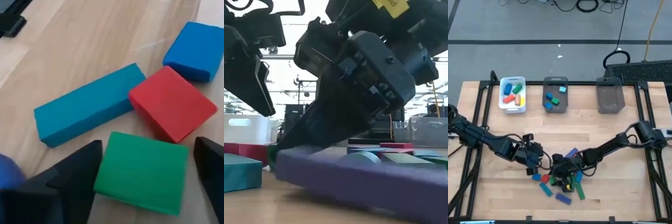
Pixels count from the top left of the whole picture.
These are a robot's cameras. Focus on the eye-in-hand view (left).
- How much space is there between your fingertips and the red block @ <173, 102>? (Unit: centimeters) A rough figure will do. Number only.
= 3
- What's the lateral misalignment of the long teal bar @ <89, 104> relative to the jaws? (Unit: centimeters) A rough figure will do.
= 3 left
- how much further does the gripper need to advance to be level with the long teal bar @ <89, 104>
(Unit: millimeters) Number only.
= 7
